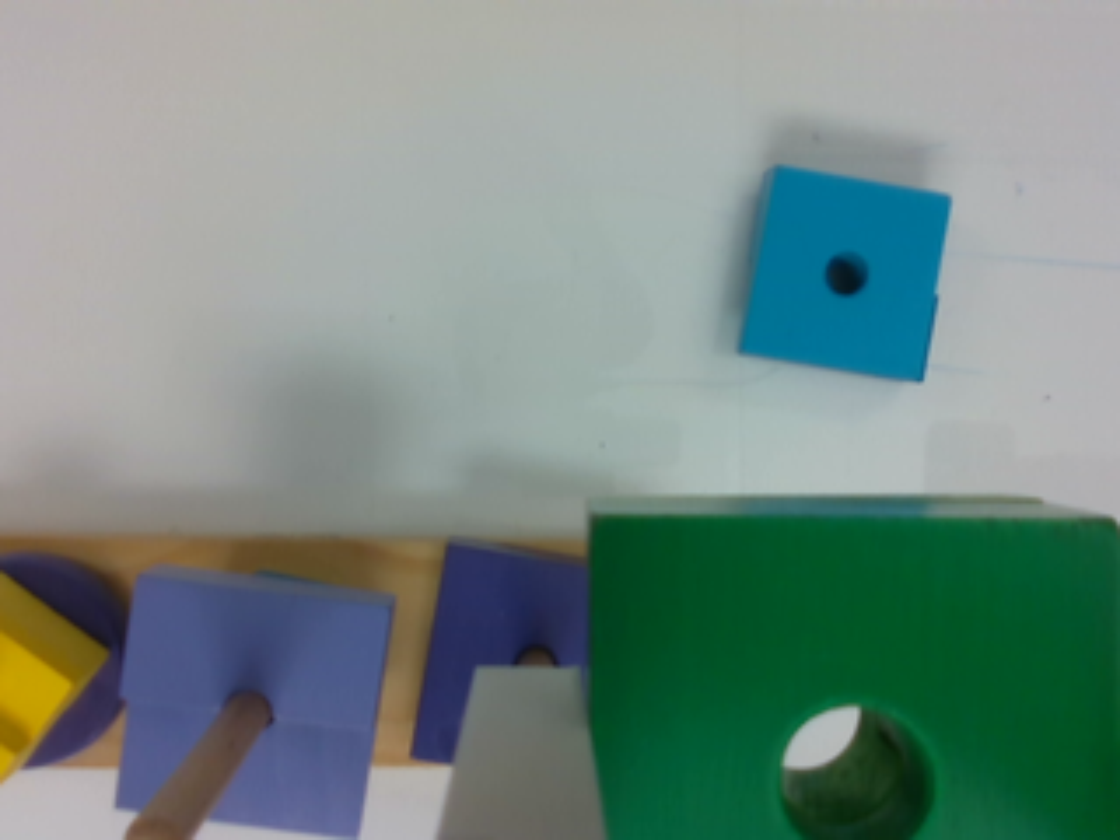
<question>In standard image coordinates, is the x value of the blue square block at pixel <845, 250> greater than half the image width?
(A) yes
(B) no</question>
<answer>A</answer>
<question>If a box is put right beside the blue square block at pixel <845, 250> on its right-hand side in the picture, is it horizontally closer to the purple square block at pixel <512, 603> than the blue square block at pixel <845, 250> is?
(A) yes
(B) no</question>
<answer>B</answer>
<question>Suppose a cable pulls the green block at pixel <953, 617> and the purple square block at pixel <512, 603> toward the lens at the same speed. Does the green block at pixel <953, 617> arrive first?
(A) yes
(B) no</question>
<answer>A</answer>
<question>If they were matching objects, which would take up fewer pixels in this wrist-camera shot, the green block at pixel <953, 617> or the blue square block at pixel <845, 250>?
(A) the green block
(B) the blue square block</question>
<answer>B</answer>
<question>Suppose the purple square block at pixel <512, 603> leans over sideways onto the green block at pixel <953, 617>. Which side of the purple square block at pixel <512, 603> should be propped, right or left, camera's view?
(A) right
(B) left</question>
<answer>A</answer>
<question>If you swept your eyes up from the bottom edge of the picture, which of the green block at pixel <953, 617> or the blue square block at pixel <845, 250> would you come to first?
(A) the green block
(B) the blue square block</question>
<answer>A</answer>
